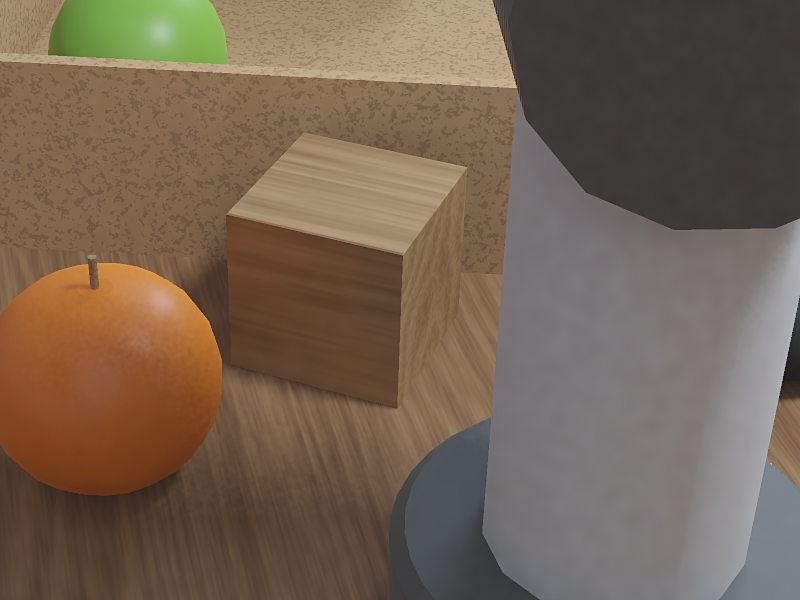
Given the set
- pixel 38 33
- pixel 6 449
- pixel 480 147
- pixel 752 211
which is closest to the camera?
pixel 752 211

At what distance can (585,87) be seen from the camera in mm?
287

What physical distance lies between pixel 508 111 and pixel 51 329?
0.601 feet

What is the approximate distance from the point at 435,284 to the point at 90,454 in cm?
13.5

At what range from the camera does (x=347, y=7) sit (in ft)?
2.50

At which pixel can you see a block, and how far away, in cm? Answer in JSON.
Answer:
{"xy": [345, 267], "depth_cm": 48.7}

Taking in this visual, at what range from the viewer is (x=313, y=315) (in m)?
0.50

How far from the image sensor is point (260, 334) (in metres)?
0.51

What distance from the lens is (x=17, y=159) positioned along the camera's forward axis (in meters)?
0.56

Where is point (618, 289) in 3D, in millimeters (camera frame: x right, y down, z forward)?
(46, -2, 334)

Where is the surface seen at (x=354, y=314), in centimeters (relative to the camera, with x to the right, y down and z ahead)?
(-1.4, 0.5, 49.5)

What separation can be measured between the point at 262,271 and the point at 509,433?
14.6cm

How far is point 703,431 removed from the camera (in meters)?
0.35

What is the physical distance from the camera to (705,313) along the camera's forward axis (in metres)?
0.34

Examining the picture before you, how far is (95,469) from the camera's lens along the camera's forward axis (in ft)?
1.45

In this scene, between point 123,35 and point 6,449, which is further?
point 123,35

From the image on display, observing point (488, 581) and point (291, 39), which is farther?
point (291, 39)

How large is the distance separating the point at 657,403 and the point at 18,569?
19.6 centimetres
